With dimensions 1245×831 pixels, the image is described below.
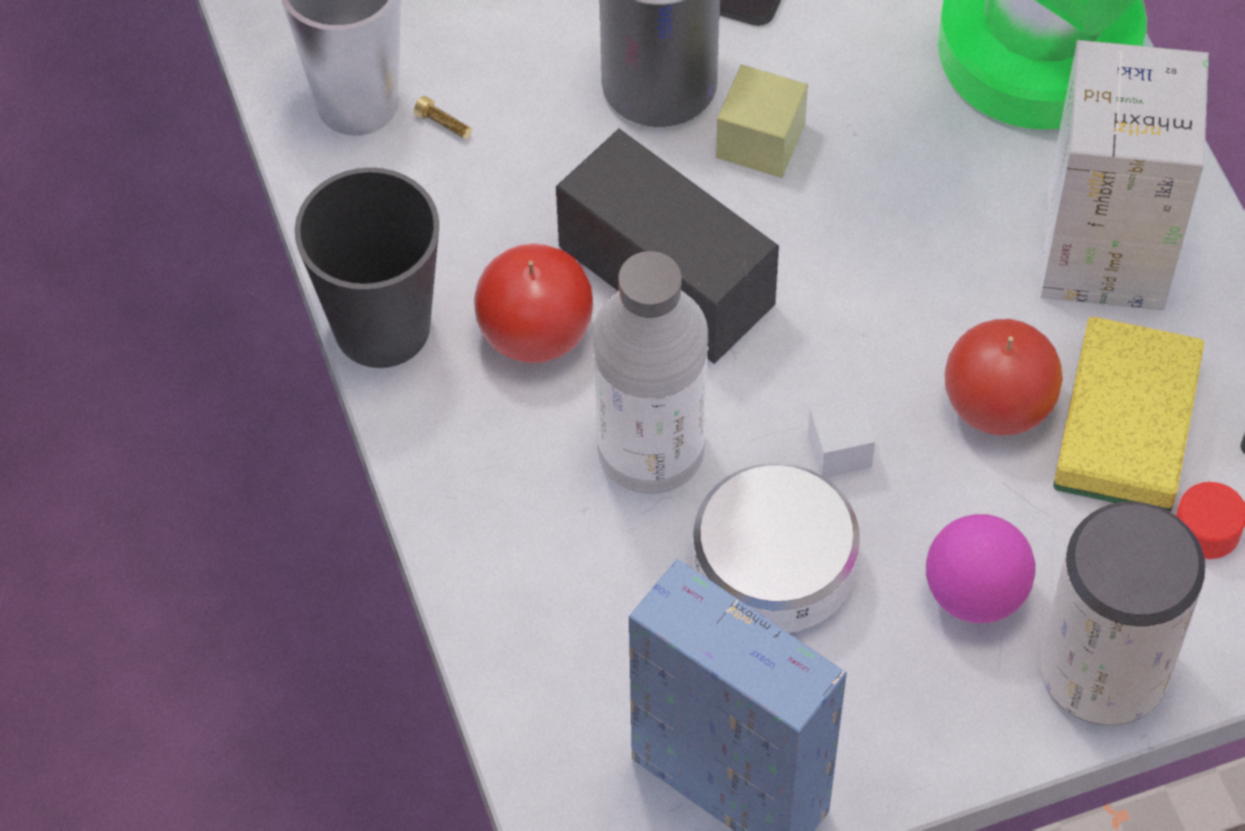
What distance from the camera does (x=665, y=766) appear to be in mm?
1491

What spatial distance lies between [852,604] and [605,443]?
152 millimetres

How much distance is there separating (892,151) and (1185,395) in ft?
0.744

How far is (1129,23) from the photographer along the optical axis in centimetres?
169.7

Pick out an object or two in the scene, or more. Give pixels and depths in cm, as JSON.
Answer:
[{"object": "cylinder", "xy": [1214, 517], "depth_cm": 155.6}, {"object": "bottle", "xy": [650, 378], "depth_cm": 149.0}]

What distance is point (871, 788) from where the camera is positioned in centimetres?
150.8

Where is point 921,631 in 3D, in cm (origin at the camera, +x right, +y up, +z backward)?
(15.3, -11.0, -155.0)

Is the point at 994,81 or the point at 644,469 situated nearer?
the point at 644,469

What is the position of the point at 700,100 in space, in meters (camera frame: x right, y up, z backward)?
(0.044, 0.176, -1.695)

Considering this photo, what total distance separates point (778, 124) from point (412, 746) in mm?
714

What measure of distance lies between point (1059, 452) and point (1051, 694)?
0.459 ft

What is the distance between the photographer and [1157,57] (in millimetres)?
1556

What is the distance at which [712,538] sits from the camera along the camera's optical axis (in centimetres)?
153.9

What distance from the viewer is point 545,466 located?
5.250 feet

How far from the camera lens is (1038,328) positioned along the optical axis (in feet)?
5.378

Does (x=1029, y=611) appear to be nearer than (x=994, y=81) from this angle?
Yes

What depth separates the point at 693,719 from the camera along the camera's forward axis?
141.9 centimetres

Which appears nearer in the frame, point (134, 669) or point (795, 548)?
point (795, 548)
